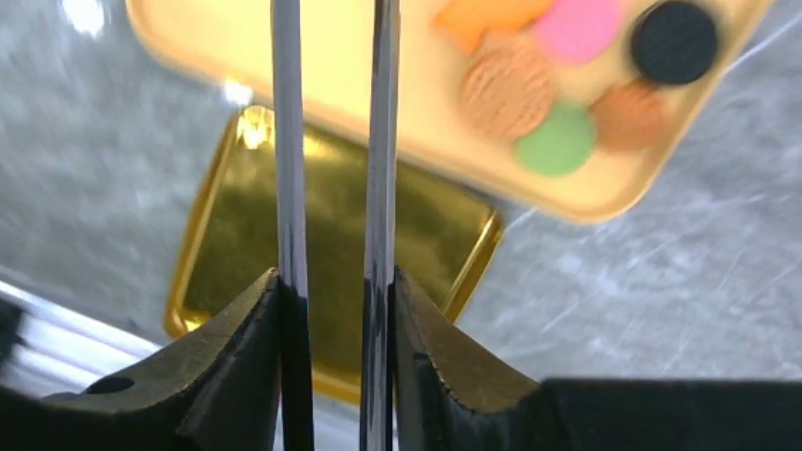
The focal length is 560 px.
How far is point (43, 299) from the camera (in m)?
0.383
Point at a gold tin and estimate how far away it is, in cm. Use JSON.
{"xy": [450, 228], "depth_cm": 34.6}
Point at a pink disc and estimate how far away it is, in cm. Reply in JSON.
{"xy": [579, 26], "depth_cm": 28.9}
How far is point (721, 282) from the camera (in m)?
0.359
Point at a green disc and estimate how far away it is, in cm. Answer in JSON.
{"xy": [556, 147], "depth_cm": 31.4}
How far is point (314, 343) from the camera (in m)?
0.386
